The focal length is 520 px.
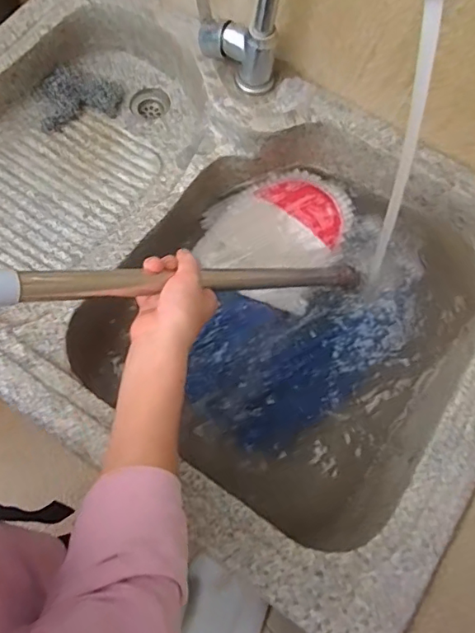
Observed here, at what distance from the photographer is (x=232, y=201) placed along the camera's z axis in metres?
0.770

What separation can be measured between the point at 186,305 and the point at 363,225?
36.3 cm

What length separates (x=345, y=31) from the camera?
605mm

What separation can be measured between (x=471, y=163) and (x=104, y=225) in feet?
1.527

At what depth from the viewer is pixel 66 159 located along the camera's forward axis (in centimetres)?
69.8

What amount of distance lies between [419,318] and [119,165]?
455 millimetres

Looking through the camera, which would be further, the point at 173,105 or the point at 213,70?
the point at 173,105

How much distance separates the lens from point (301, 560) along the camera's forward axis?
500mm

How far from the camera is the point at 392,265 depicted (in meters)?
0.701

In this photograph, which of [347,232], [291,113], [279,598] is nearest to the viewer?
[279,598]

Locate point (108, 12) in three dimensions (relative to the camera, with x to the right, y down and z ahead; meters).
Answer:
(-0.188, -0.439, 0.709)

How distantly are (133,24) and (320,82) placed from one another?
0.940 feet

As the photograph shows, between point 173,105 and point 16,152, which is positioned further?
point 173,105

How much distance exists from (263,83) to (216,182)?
14.8 cm

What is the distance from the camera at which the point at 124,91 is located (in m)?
0.767

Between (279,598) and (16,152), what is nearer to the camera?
(279,598)

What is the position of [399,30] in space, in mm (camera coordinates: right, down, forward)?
(172, -313, 568)

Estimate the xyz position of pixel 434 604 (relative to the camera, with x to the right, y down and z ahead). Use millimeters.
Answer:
(171, 255, 493)

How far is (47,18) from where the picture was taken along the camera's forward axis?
2.217ft

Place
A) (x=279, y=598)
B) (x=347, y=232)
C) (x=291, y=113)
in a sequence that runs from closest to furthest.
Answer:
(x=279, y=598), (x=291, y=113), (x=347, y=232)

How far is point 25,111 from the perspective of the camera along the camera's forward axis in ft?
2.332

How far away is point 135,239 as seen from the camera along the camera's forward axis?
631mm

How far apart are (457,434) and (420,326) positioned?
0.567ft
